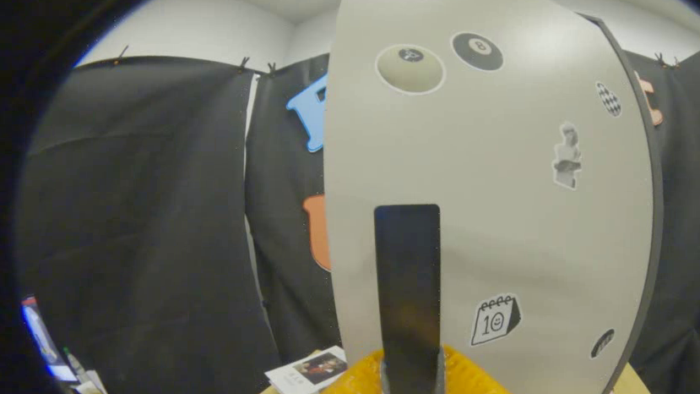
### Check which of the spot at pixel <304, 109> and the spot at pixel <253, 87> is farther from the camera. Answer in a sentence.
The spot at pixel <253, 87> is deeper.

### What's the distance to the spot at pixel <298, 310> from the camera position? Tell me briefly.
Maybe 0.896 m.

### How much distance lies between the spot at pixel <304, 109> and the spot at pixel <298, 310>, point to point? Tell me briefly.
About 0.876 m, straight-line.

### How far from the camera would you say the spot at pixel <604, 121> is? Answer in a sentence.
It's 0.169 m away.

